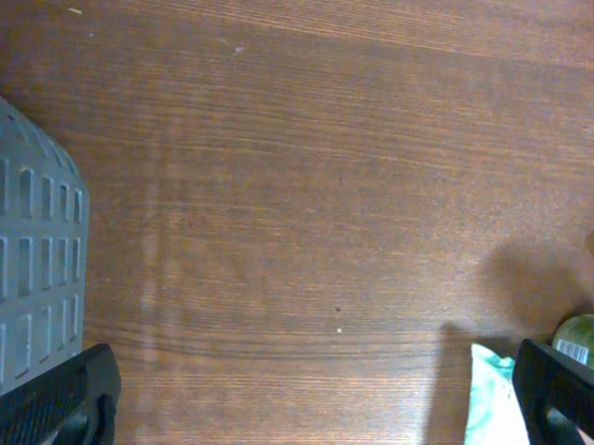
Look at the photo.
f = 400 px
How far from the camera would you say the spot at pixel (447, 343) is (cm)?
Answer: 33.1 cm
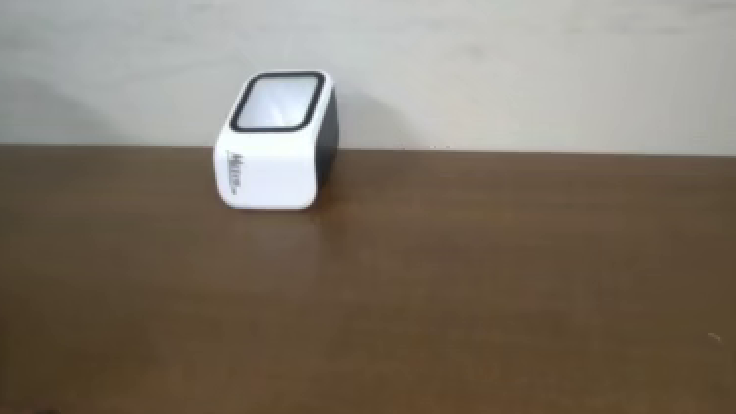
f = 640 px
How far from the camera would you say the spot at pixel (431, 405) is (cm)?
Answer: 33.7 cm
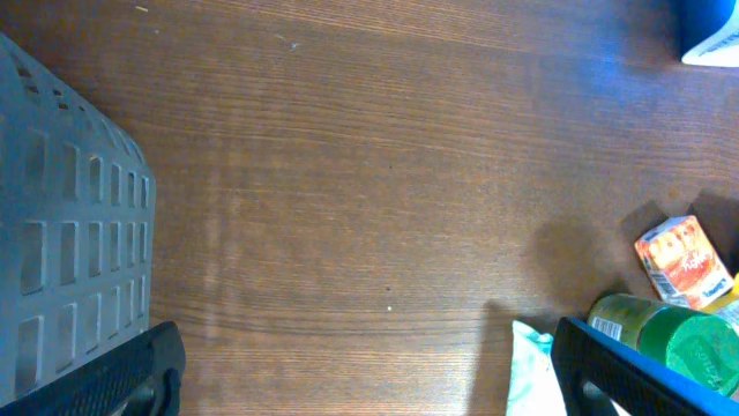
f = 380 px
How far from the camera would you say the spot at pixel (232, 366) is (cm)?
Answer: 30.6 cm
